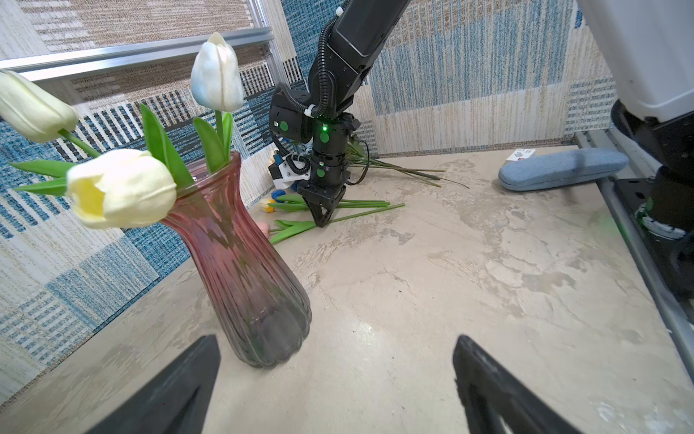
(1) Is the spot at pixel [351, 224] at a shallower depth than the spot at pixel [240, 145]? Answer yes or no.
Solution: Yes.
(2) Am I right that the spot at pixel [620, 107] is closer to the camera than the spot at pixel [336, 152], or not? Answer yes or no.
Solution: Yes.
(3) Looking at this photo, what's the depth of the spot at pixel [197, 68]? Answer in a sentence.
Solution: The depth of the spot at pixel [197, 68] is 16.3 cm.
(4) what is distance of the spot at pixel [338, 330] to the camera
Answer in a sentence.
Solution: The depth of the spot at pixel [338, 330] is 29.8 cm.
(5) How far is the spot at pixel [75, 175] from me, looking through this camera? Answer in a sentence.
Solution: The spot at pixel [75, 175] appears at a camera distance of 9.8 cm.
